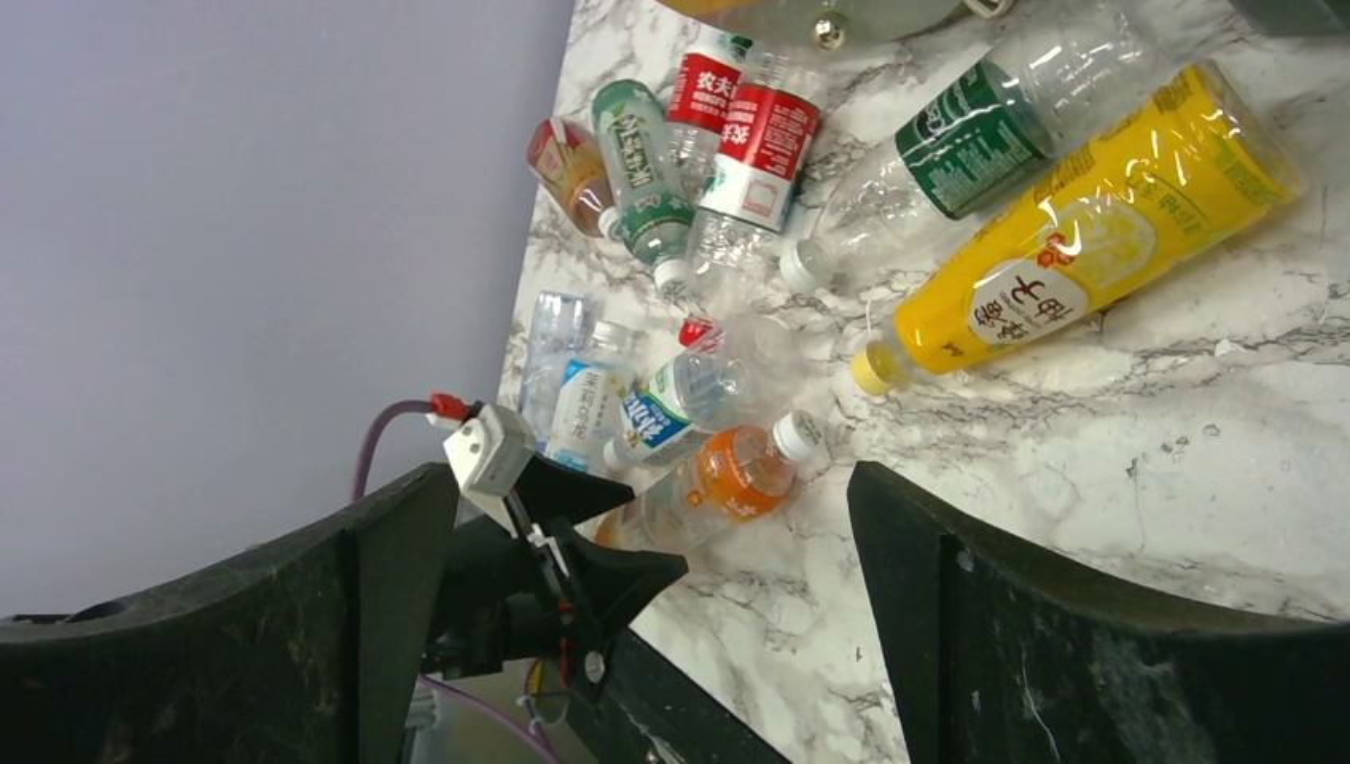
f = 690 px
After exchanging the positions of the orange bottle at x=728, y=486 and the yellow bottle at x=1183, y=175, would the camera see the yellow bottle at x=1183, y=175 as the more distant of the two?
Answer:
yes
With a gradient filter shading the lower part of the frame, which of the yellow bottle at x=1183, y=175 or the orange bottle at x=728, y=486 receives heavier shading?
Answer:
the orange bottle
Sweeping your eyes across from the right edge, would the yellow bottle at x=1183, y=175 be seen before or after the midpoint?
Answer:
before
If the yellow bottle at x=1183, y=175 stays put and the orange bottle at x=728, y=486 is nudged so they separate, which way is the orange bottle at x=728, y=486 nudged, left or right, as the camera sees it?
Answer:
left
